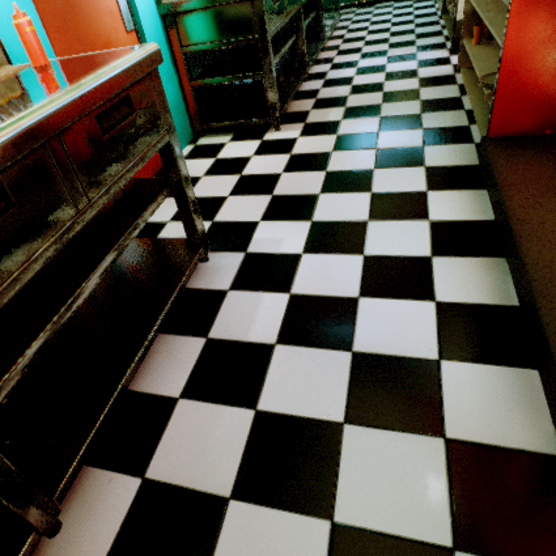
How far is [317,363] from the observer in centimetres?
177

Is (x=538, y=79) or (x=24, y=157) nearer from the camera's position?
(x=24, y=157)

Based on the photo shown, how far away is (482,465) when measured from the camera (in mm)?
1388

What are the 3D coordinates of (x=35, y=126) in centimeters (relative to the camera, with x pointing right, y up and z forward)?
(-70, 44, 114)

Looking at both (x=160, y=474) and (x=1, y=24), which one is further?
(x=1, y=24)

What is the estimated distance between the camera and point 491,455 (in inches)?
55.4

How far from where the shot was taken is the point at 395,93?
4.13 meters

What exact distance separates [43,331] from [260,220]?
1604mm

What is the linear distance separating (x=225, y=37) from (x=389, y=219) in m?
2.16

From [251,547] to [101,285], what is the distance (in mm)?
1461

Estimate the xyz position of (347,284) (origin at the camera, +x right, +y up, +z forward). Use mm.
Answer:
(335, -29, 2117)

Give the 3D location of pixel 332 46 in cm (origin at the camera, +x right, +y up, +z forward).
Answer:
(77, 336, 607)

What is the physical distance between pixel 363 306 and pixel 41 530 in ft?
4.89

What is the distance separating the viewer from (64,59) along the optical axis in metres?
1.80

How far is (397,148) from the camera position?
320cm

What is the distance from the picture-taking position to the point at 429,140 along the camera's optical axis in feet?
10.6

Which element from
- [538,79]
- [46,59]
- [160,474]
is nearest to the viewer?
[160,474]

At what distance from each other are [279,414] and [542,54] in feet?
8.02

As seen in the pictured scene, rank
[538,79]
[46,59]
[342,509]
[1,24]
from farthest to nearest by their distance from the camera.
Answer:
[538,79]
[1,24]
[46,59]
[342,509]

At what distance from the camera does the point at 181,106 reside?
379 centimetres

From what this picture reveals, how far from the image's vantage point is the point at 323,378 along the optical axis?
5.60ft

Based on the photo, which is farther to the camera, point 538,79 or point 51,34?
point 538,79

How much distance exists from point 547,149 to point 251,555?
2615 mm
